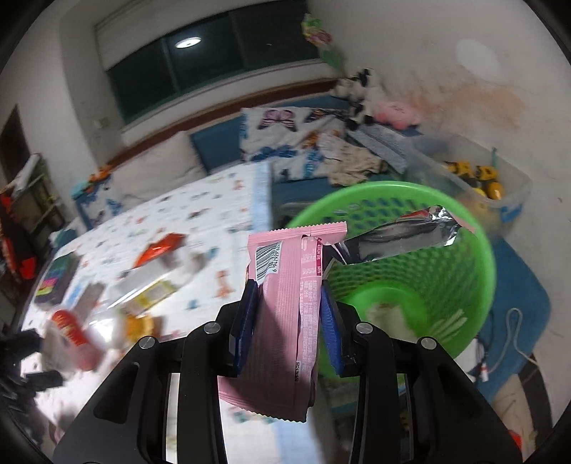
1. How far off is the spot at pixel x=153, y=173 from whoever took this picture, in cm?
~106.4 cm
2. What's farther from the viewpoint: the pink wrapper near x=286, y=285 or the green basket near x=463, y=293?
the green basket
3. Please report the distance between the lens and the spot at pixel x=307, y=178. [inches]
~41.6 in
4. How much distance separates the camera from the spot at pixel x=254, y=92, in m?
~1.603 m
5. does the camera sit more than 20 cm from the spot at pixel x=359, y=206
yep
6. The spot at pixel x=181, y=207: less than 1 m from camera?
yep
